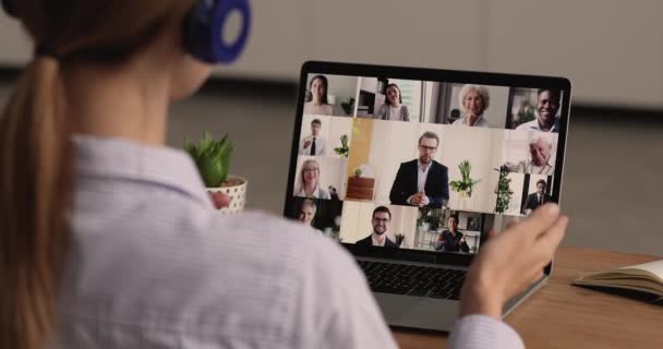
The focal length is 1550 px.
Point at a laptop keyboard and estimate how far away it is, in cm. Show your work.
Location: (413, 279)
Edges: (364, 273), (461, 286)
Span in the image = √((461 − 364)² + (286 − 273)²) = 98 px
Actual span ≈ 10.6 cm
Depth = focal length × actual span ÷ span in the image = 1550 × 10.6 ÷ 98 = 167.7 cm
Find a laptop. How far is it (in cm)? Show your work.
Location: (422, 172)
Edges: (285, 203), (566, 137)
Span in the image = √((566 − 285)² + (203 − 137)²) = 289 px
Actual span ≈ 32.6 cm
Depth = focal length × actual span ÷ span in the image = 1550 × 32.6 ÷ 289 = 174.8 cm
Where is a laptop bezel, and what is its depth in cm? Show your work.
Location: (430, 76)
Edges: (292, 144), (567, 120)
Span in the image = √((567 − 292)² + (144 − 120)²) = 276 px
Actual span ≈ 31.5 cm
Depth = focal length × actual span ÷ span in the image = 1550 × 31.5 ÷ 276 = 176.9 cm
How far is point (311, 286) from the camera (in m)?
1.12
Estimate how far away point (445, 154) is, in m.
1.74
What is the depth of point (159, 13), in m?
1.12
